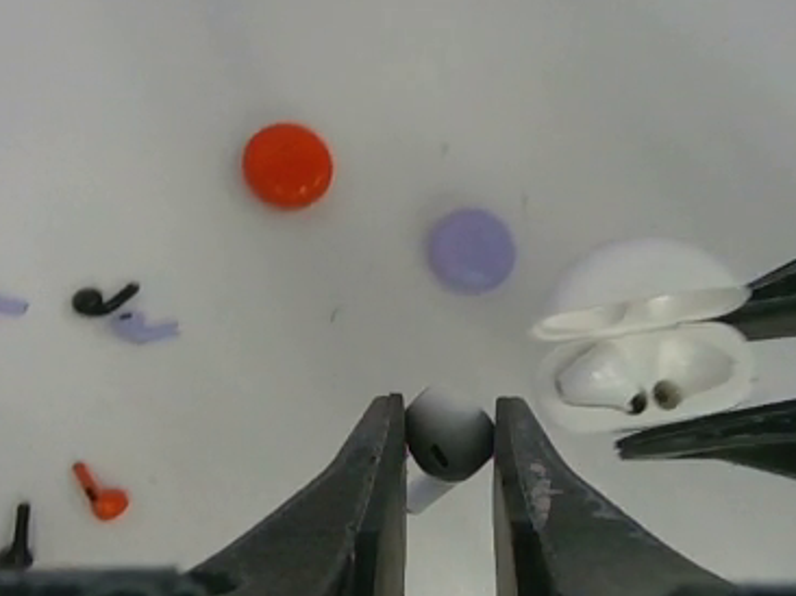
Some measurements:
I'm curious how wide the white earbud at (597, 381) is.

around 1.7 cm

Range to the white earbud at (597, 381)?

around 18.4 cm

